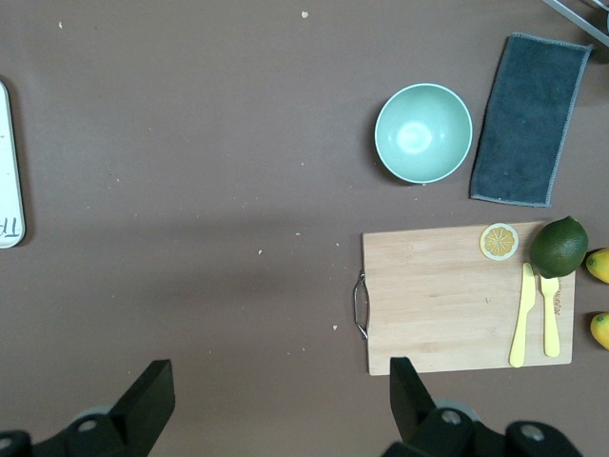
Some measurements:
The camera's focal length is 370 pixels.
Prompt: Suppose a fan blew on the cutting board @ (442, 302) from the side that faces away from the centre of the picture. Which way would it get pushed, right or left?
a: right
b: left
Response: b

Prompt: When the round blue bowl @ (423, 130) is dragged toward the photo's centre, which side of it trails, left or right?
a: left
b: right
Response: b

